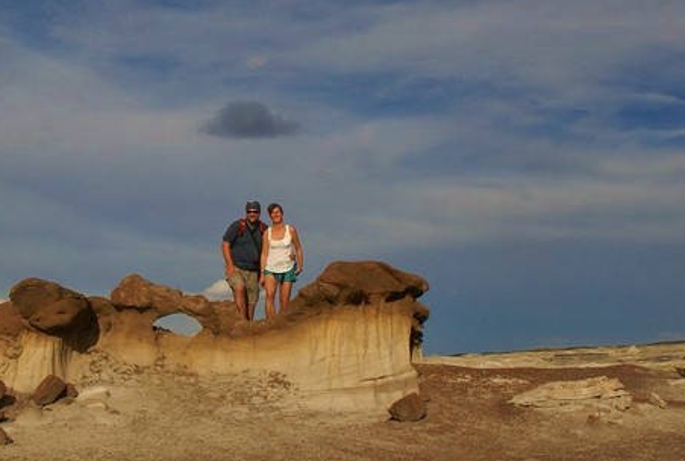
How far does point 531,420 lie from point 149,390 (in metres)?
5.81

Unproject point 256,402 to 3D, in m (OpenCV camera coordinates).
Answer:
(-1.35, 2.66, 15.24)

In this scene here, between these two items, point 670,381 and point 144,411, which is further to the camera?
point 670,381

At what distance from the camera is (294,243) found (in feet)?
53.5

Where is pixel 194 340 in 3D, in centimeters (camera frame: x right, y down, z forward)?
(-250, 185, 1636)

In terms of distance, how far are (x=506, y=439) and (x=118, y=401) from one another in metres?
5.71

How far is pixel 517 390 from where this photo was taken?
52.5 ft

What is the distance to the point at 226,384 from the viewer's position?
15.8m

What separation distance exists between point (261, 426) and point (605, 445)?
4751 millimetres

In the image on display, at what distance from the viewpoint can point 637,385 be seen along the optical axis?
16794mm

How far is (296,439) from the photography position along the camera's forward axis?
13830mm

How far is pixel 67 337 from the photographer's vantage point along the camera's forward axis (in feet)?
51.7

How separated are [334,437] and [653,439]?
14.4ft

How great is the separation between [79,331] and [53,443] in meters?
3.12

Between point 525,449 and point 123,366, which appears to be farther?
point 123,366

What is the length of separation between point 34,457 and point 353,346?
542cm

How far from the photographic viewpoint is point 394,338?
16.2 meters

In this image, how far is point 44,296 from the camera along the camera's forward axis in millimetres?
15105

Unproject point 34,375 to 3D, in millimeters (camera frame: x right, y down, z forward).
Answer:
(-4928, 2319, 15331)

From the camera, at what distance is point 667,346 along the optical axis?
79.7 feet
